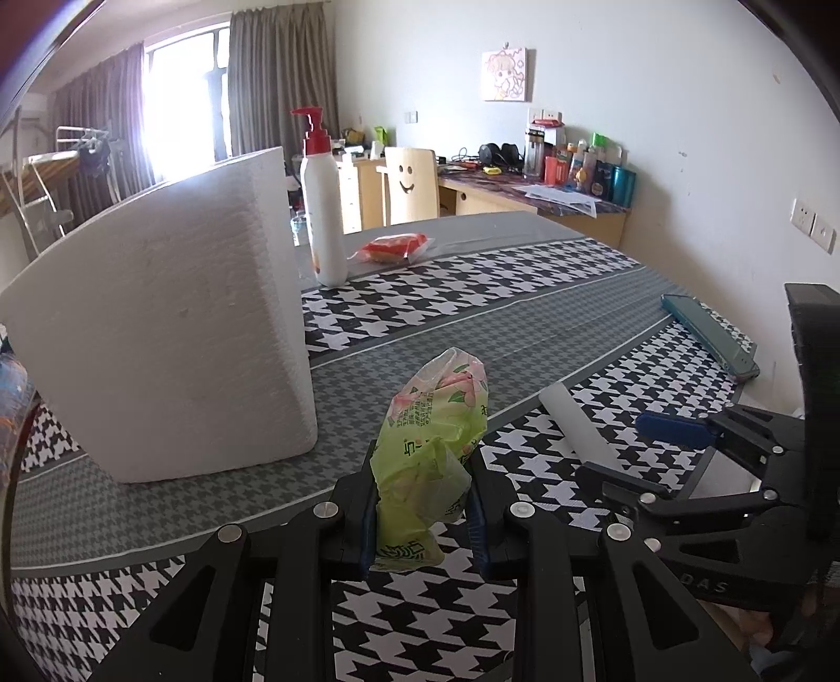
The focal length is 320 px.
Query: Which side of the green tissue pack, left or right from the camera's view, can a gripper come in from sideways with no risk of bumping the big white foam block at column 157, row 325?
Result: right
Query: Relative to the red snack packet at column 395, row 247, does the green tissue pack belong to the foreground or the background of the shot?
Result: the foreground
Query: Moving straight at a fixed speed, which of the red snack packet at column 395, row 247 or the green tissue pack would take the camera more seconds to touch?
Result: the red snack packet
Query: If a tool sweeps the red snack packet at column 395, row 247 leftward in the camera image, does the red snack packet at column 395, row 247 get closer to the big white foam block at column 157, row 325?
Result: yes
